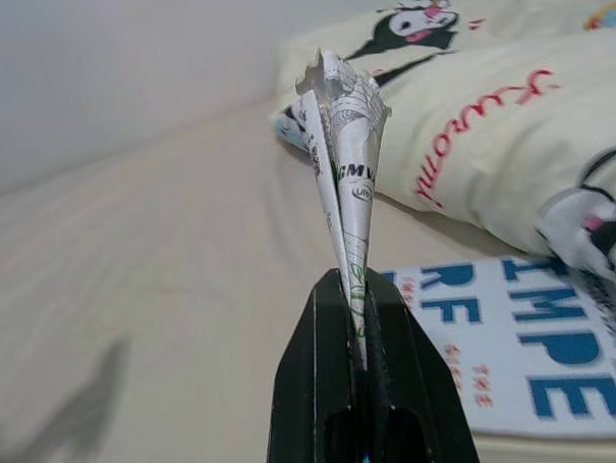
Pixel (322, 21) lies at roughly 84.3 centimetres from the camera.
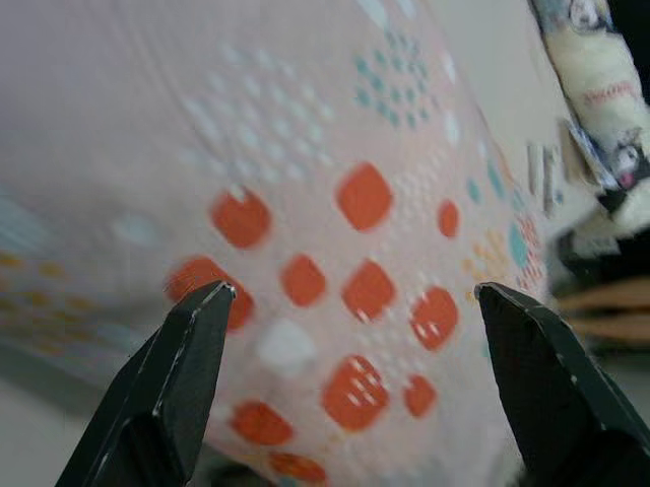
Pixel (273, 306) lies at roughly 17.2 centimetres from the camera.
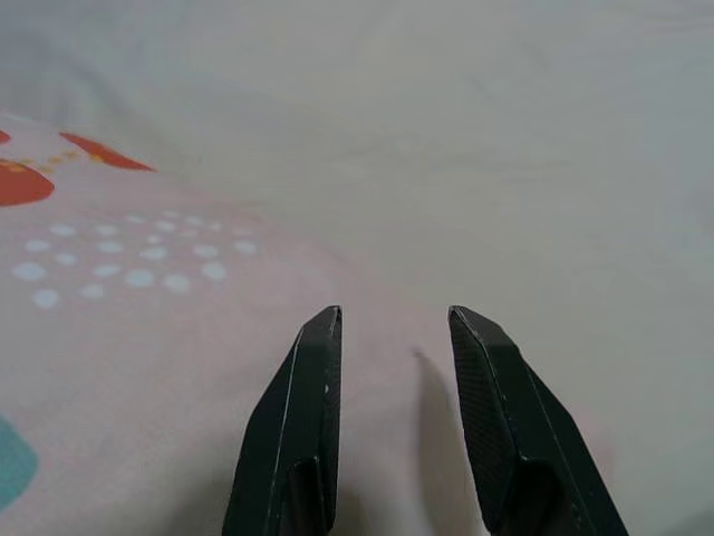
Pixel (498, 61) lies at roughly 39.6 centimetres from the camera.
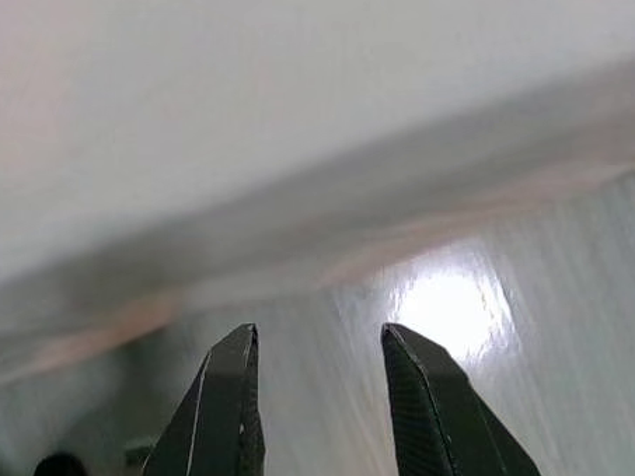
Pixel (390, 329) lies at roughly 10.6 centimetres from the camera.
